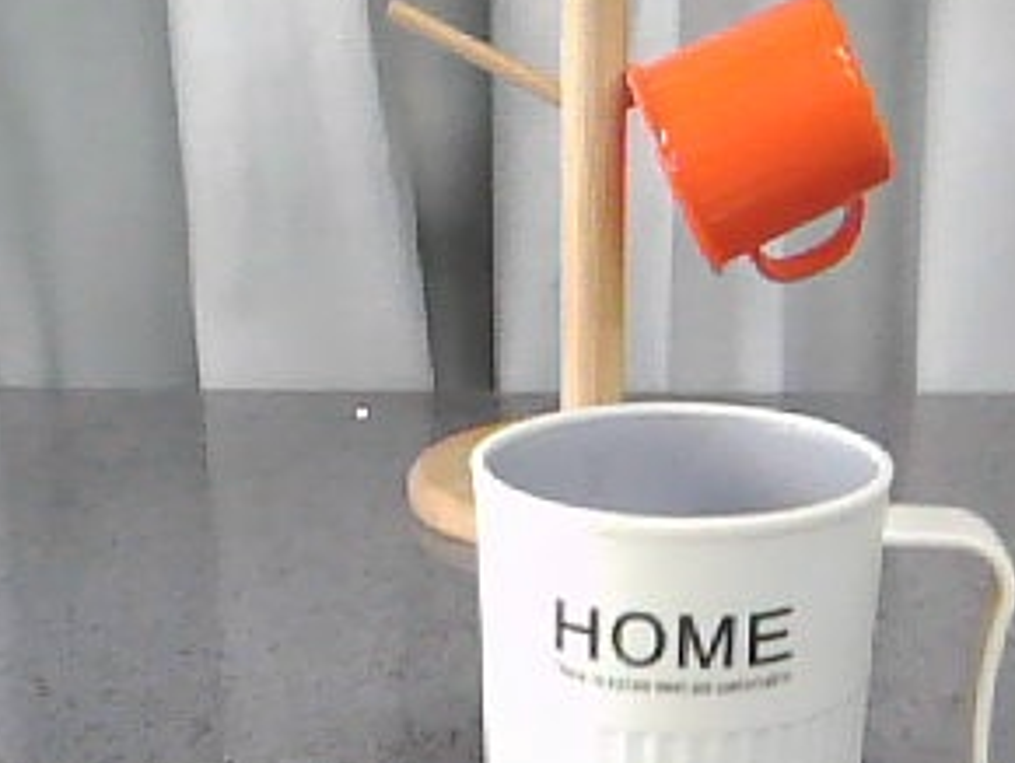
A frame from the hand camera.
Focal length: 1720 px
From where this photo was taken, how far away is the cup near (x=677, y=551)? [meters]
~0.302m
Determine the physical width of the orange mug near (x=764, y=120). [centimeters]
~6.7cm
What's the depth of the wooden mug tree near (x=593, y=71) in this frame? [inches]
~21.8in
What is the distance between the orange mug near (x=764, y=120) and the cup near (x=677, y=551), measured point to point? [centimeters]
~27.8cm
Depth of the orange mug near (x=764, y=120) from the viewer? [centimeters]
~53.7cm
